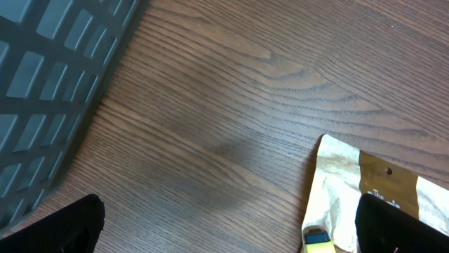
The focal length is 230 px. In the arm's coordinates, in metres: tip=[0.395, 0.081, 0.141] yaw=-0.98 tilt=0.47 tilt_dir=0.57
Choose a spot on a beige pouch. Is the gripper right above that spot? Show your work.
Beige pouch: pixel (353, 174)
Where the gripper would land: (223, 161)
Offset right in the picture ≈ 0.129 m
Offset up in the picture ≈ -0.011 m
Picture right, in the arm's axes = (cos(yaw), sin(yaw)) = (cos(-0.98), sin(-0.98)) = (0.557, -0.830)
Picture up, in the arm's axes = (-sin(yaw), cos(yaw)) = (0.830, 0.557)
Move = offset right × picture right + offset up × picture up = 0.129 × (0.557, -0.830) + (-0.011) × (0.830, 0.557) = (0.063, -0.113) m
Target = tip + move = (0.395, 0.081) + (0.063, -0.113) = (0.458, -0.032) m
Length of the move = √(0.063² + (-0.113)²) = 0.129 m
Lined up (within 0.02 m)? 0.129 ≥ 0.02, so no
